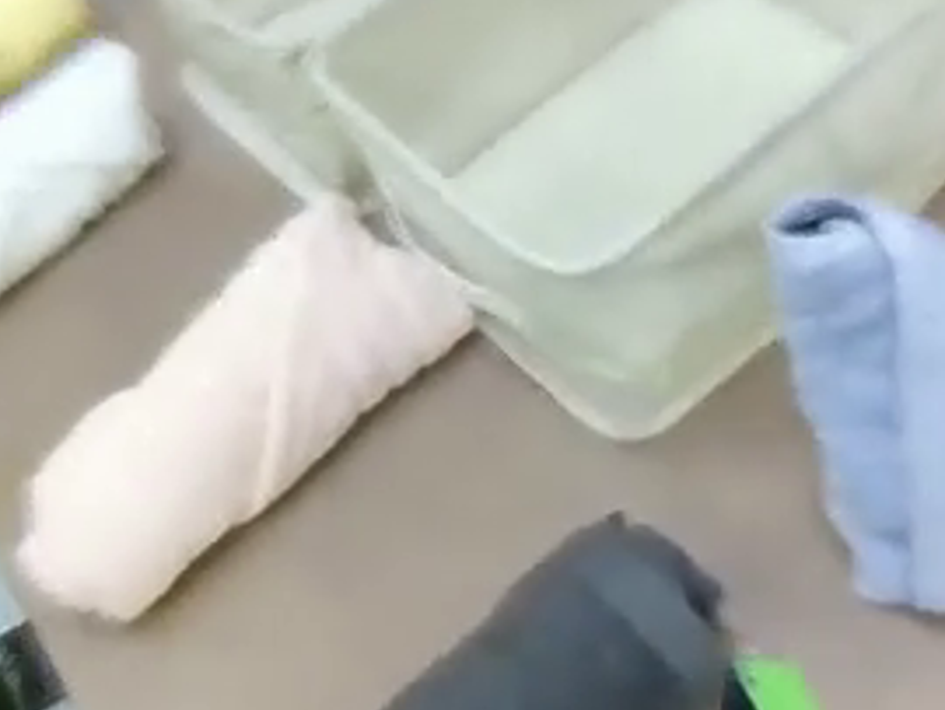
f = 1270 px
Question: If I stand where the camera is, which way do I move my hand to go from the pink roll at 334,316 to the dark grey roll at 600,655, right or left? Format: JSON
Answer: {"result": "right"}

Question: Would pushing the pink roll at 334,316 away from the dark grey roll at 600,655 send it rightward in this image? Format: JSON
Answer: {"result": "no"}

